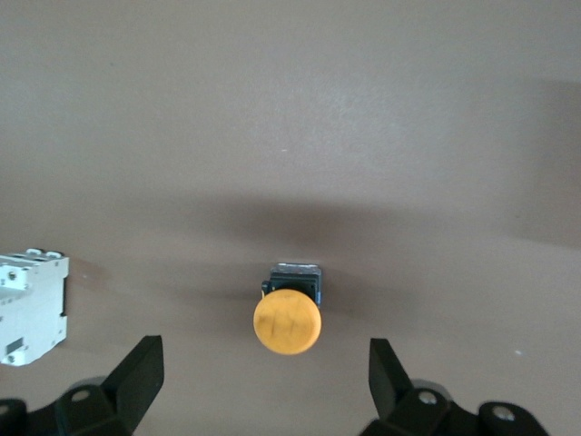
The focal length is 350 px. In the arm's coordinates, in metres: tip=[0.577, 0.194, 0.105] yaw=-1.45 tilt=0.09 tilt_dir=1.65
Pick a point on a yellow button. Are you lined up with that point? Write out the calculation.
Yellow button: pixel (287, 322)
Where the gripper would land: (278, 317)
Error right in the picture: about 0.005 m
Error up in the picture: about -0.003 m
Picture right, in the arm's axes = (cos(yaw), sin(yaw)) = (cos(-1.45), sin(-1.45)) = (0.121, -0.993)
Picture up, in the arm's axes = (-sin(yaw), cos(yaw)) = (0.993, 0.121)
Move = error right * picture right + error up * picture up = 0.005 * (0.121, -0.993) + (-0.003) * (0.993, 0.121) = (-0.002, -0.005) m
Goal = tip + move = (0.577, 0.194) + (-0.002, -0.005) = (0.575, 0.189) m
Length of the move = sqrt((-0.002)^2 + (-0.005)^2) = 0.005 m
Lined up (within 0.02 m)? 0.005 < 0.02, so yes
